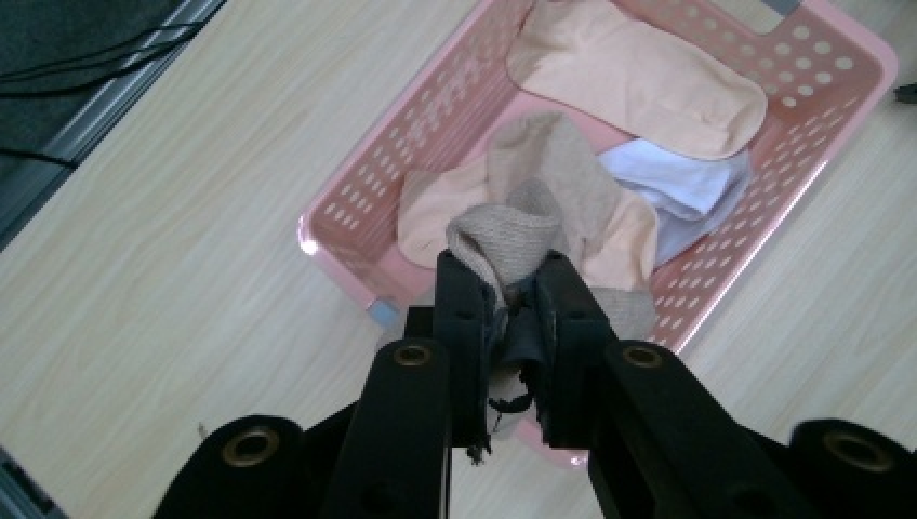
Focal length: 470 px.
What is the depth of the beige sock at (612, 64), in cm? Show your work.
Physical size ≈ 18.1 cm
Edges: (524, 28), (760, 125)
Size in the image = sqrt((760 - 524)^2 + (125 - 28)^2) = 255 px
Depth = focal length * physical size / size in the image = 470 * 18.1 / 255 = 33.4 cm
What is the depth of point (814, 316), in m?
0.328
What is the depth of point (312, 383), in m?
0.345
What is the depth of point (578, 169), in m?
0.304
